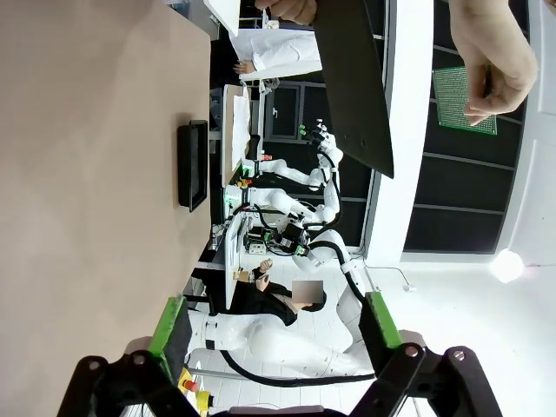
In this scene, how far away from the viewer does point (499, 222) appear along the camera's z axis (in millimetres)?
4940

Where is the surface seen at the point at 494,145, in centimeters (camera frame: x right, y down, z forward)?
(370.1, -115.2, 438.2)

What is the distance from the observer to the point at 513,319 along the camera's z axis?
3501 millimetres

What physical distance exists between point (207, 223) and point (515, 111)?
18.575 feet

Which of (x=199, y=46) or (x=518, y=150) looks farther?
(x=518, y=150)

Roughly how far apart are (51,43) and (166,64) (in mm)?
308

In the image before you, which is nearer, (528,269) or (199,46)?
(199,46)

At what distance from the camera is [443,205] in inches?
190.34

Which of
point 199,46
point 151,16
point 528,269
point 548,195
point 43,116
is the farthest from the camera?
point 528,269

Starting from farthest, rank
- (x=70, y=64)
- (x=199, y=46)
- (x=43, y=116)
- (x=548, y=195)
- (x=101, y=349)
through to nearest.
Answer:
(x=548, y=195), (x=199, y=46), (x=101, y=349), (x=70, y=64), (x=43, y=116)

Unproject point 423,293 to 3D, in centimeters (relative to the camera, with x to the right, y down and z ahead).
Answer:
(221.4, 121.2, 432.0)

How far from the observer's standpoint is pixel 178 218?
25.18 inches

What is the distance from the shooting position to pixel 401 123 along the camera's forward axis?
412.4cm

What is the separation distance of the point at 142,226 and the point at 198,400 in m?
1.02

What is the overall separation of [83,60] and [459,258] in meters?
6.12

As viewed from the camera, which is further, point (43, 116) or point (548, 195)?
point (548, 195)

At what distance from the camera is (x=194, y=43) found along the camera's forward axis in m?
0.62

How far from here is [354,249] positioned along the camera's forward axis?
5206mm

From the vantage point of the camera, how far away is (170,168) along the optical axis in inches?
22.53

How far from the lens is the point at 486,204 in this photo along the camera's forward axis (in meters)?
4.81

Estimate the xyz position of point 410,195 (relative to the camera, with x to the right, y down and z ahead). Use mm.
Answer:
(2042, -278, 4539)

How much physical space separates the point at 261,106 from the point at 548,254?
487.7 centimetres

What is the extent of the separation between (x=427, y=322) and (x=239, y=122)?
3.49 meters
